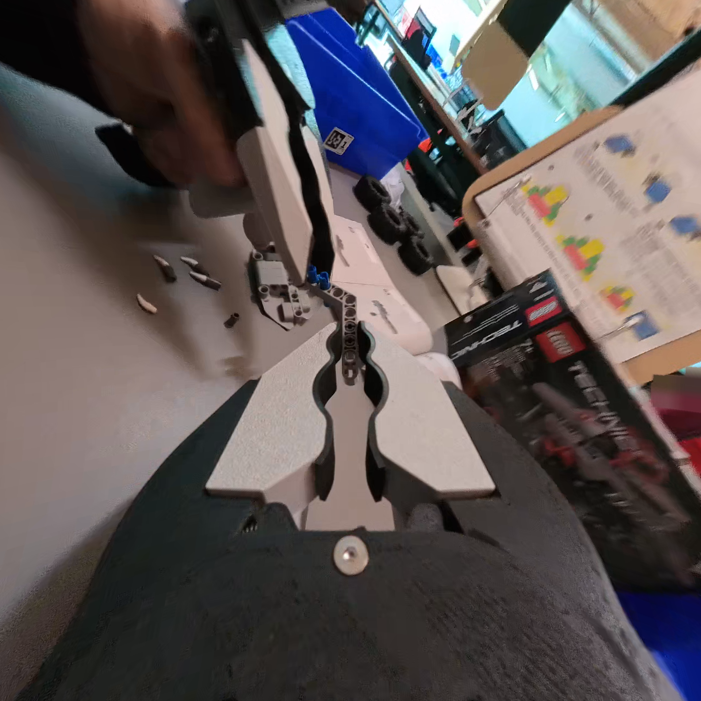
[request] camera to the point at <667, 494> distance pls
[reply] 25.3 cm.
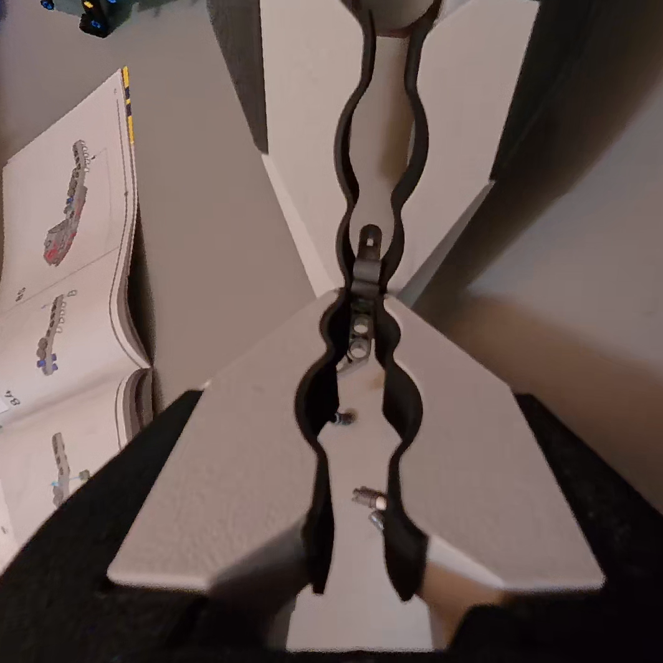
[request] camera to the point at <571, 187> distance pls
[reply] 16.6 cm.
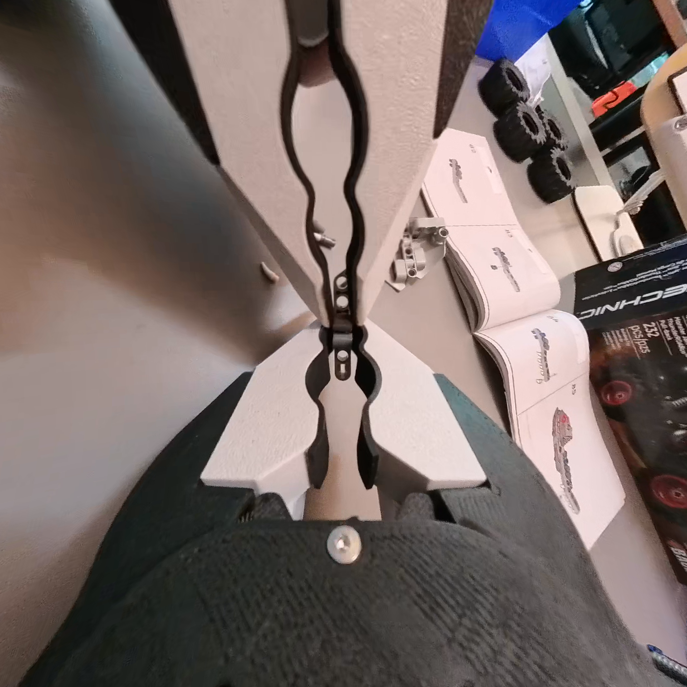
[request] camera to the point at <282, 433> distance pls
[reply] 7.4 cm.
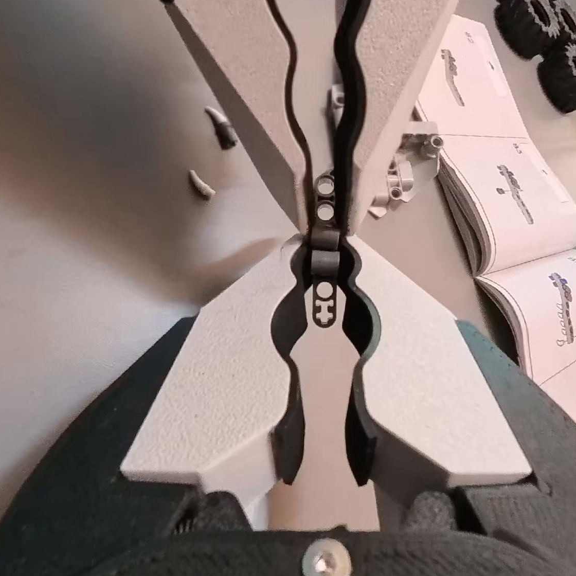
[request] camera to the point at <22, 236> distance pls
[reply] 13.6 cm.
